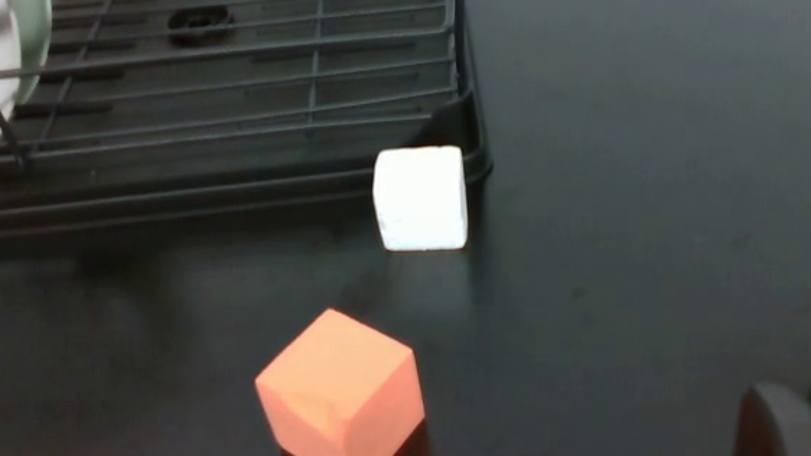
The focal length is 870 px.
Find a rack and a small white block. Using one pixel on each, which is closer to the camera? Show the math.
Rack: pixel (234, 103), depth ≈ 46.0 cm
Small white block: pixel (420, 196), depth ≈ 36.1 cm
Depths: 36.1 < 46.0
Answer: small white block
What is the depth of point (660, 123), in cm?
43.8
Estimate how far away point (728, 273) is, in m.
0.357
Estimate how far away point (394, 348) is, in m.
0.290
